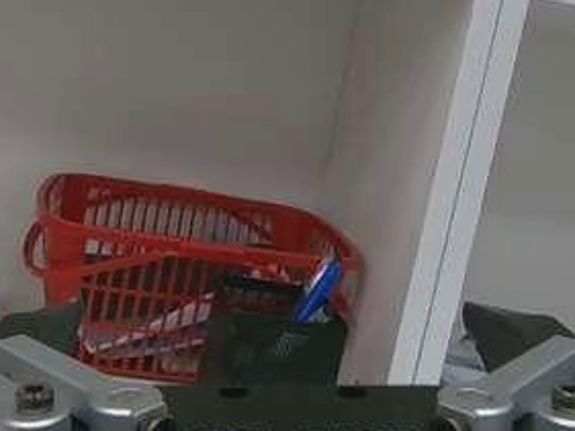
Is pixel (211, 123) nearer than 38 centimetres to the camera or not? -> No.
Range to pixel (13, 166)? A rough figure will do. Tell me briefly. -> About 70 centimetres.
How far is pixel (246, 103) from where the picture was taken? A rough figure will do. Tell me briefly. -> Maybe 74 centimetres.
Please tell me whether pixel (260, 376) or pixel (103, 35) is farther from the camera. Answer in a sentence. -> Pixel (103, 35) is further.
